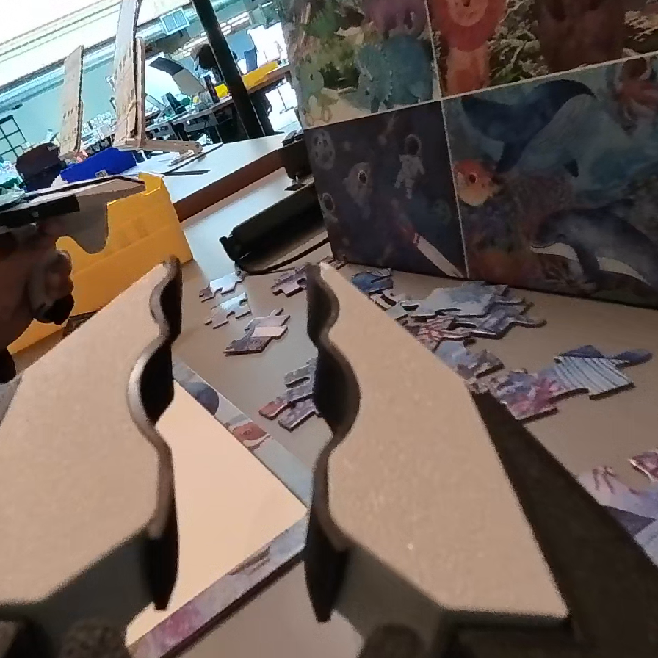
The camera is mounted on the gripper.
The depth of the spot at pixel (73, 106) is 2255mm.
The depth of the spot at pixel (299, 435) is 307mm.
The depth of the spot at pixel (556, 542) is 75mm.
